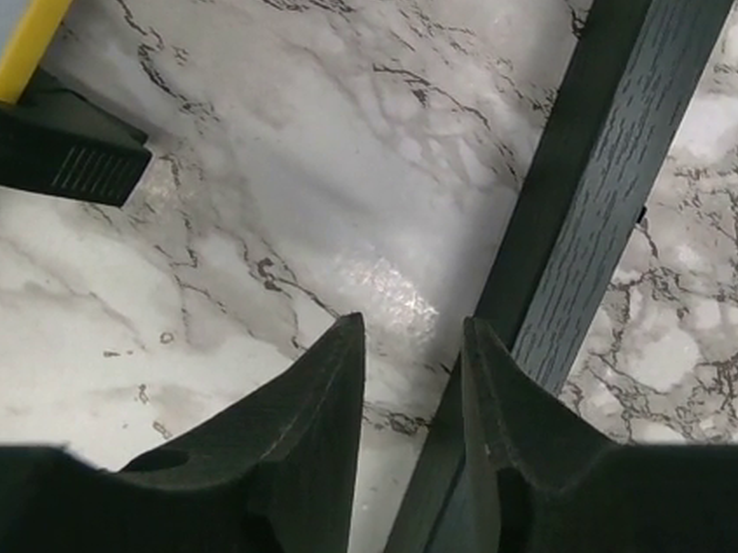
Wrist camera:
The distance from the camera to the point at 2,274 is 0.165m.
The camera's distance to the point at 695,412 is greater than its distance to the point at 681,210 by 0.033m.
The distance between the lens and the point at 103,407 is 0.183m.
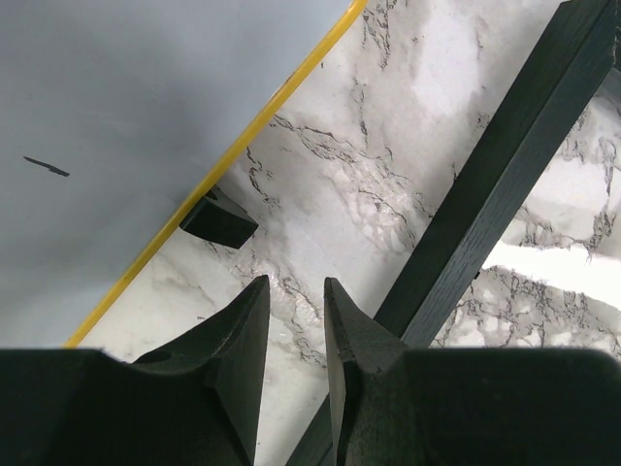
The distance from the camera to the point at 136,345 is 0.179m.
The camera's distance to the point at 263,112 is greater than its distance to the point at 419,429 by 0.096m.
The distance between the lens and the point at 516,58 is 0.164m.
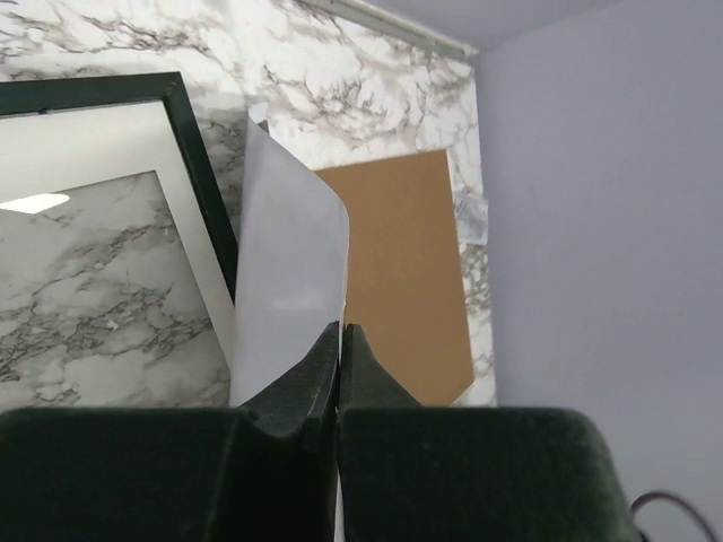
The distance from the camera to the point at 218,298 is 0.400m.
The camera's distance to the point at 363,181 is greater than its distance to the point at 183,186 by 0.192m.
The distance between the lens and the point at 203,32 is 0.400m.
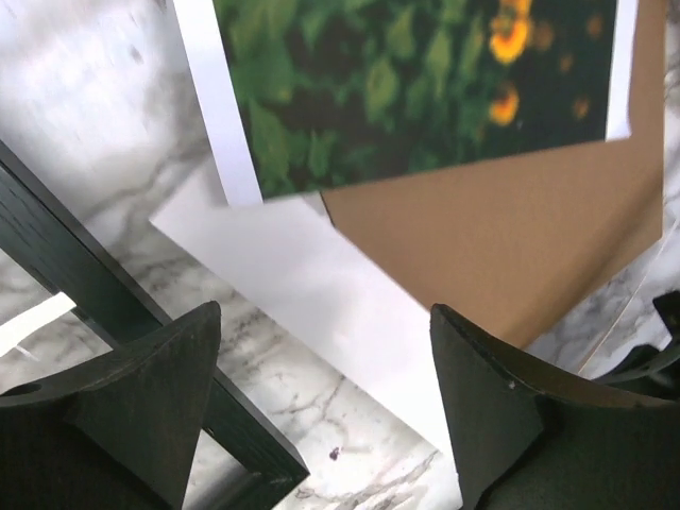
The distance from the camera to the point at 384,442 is 0.302m.
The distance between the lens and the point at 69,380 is 0.079m.
